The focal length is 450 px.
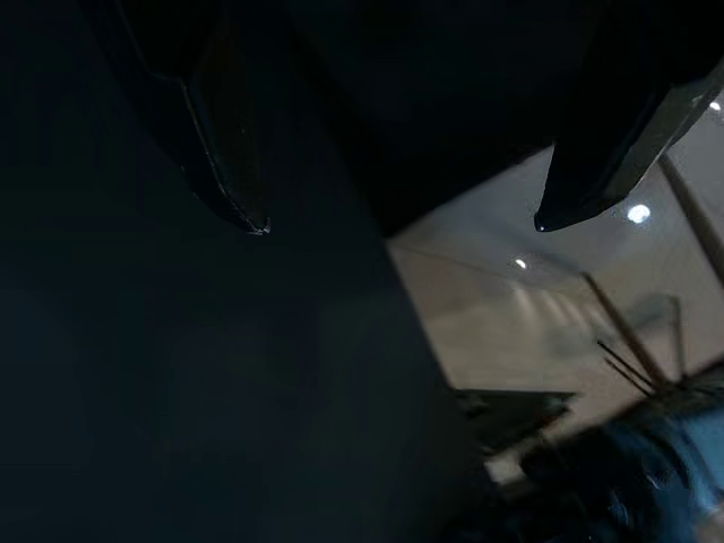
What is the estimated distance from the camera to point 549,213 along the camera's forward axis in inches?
4.38

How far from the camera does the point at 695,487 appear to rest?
219 mm

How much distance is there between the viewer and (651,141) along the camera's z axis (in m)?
0.075

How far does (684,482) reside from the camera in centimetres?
21.9

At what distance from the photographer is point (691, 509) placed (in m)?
0.214

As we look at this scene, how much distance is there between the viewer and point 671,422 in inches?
9.64

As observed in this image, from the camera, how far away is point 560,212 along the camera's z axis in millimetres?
105
